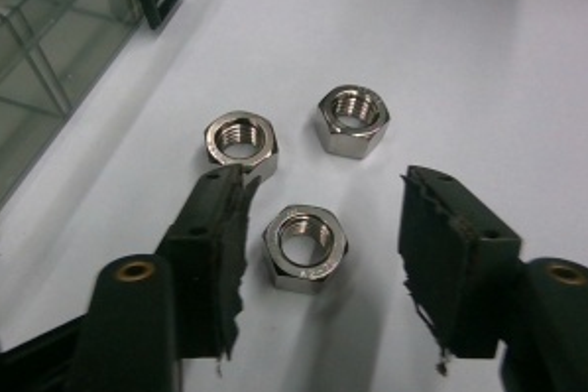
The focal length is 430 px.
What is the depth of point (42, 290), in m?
0.11
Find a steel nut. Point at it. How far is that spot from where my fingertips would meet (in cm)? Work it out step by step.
Where the fingertips would meet: pixel (321, 213), depth: about 11.4 cm
Steel nut: pixel (240, 129), depth: about 13.1 cm
Forward = object depth - fingertip depth = 13.1 - 11.4 = 1.7 cm
Right of the fingertips: about -2.3 cm
Down from the fingertips: about -2.5 cm
Straight-line distance = sqrt(forward^2 + right^2 + down^2) = sqrt(1.7^2 + (-2.3)^2 + (-2.5)^2) = 3.8 cm
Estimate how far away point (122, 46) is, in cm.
15.7
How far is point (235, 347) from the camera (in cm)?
10.9
